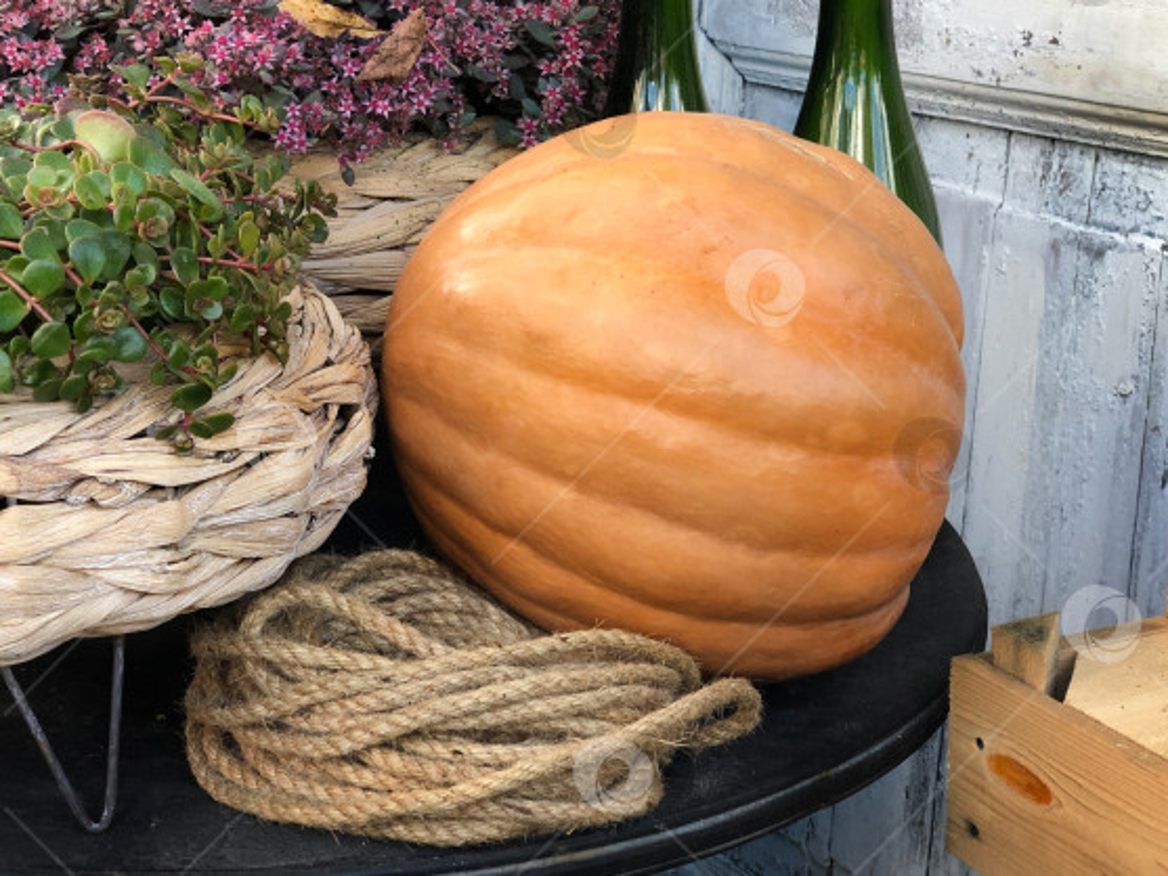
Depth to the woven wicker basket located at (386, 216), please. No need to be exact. 1.32 metres
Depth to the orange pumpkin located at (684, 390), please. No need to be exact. 1.10 metres
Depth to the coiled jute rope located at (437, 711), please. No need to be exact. 1.05 metres
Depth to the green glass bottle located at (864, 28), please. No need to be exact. 1.34 metres
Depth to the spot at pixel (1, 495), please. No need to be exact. 1.02 metres
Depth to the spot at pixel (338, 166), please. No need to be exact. 1.32 metres
